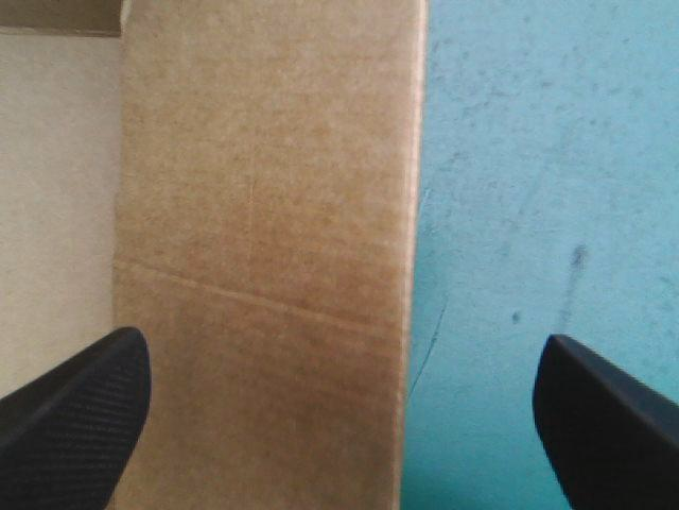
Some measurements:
please estimate depth for the surface at 468,86
=> About 22.8 cm.
Check whether the surface at 53,164 lies at a greater depth than the surface at 21,485. (Y/N)
=> Y.
From this vantage point, how far off is the surface at 551,130?
=> About 22.9 cm.
Which is nearer to us in this shot, the surface at 573,476 or the surface at 516,465?
=> The surface at 573,476.
Can you tell how far the surface at 586,275 is from the camera?
=> About 23.2 cm.
How far is the surface at 468,86 away from the surface at 21,485?
=> About 20.8 cm.
Give the 3D distance separating the surface at 516,465 and the surface at 551,130.
=> About 14.9 cm.
